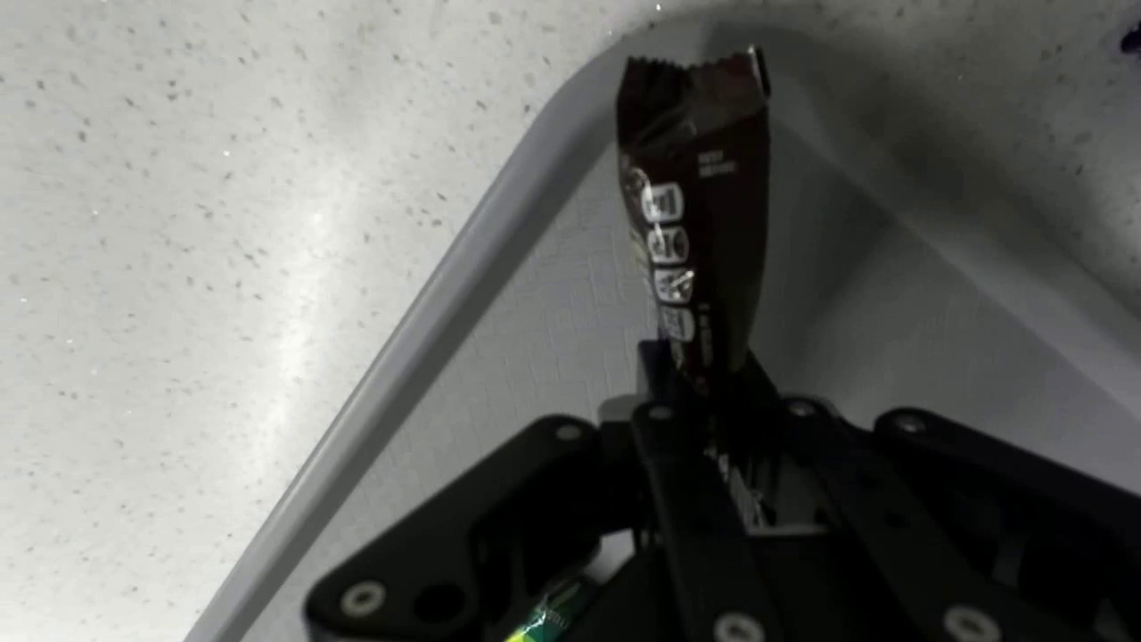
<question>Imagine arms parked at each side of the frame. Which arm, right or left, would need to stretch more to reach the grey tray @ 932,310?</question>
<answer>left</answer>
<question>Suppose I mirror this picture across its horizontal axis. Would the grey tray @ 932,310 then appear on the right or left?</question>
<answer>right</answer>
